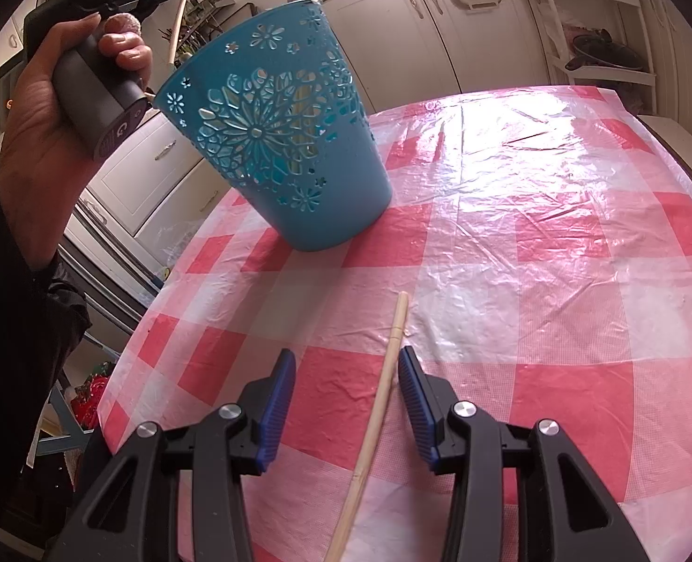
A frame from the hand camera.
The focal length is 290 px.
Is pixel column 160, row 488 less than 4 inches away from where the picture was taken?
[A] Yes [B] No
[A]
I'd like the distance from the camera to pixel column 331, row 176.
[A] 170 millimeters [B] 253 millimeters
[A]
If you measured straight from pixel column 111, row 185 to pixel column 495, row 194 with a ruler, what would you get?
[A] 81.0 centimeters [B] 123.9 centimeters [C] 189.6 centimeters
[B]
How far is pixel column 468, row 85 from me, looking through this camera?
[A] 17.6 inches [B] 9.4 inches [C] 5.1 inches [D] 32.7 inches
[D]
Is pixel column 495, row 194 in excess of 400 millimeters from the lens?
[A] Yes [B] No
[B]
